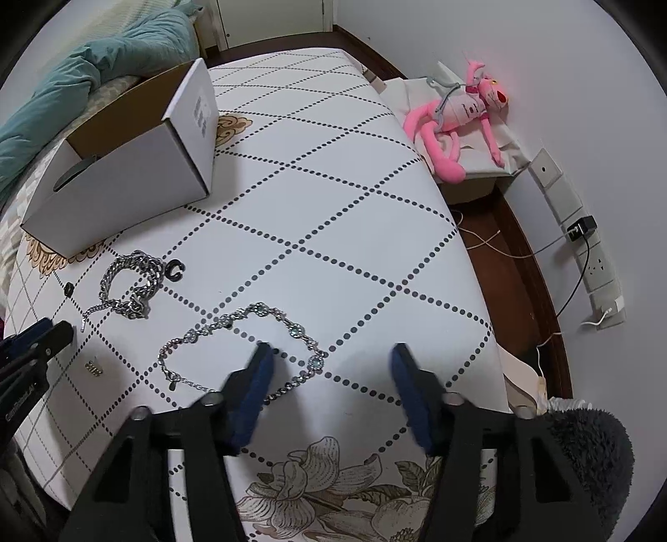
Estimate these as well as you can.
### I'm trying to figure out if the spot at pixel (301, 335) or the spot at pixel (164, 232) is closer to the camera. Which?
the spot at pixel (301, 335)

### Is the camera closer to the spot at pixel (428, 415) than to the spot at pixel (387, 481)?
yep

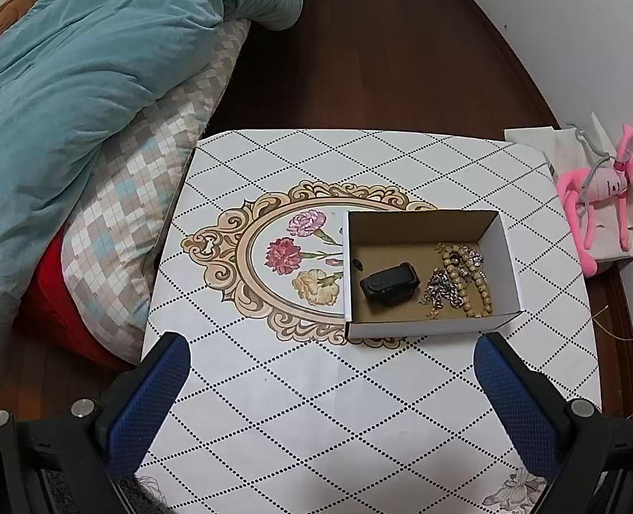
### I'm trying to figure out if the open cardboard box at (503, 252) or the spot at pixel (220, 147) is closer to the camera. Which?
the open cardboard box at (503, 252)

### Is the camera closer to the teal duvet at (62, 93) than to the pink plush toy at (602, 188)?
yep

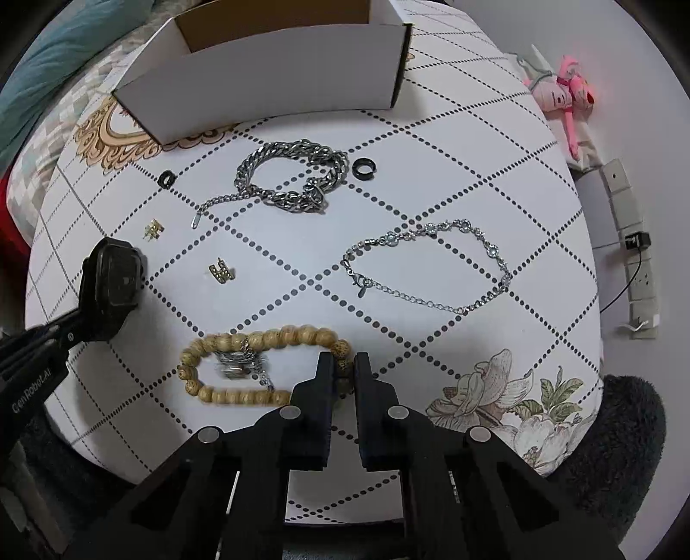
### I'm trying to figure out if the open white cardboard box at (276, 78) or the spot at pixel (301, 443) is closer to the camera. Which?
the spot at pixel (301, 443)

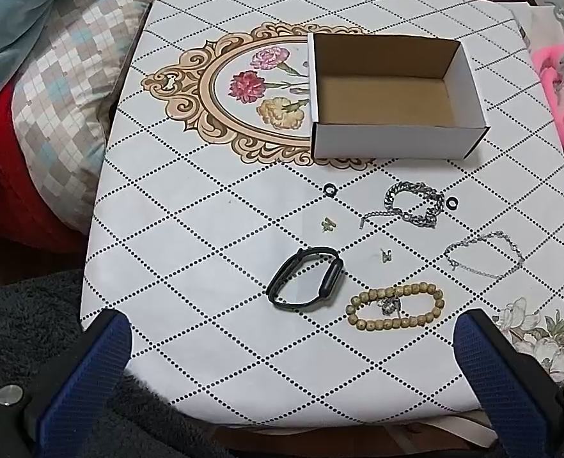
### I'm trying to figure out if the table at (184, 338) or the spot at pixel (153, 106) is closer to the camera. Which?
the table at (184, 338)

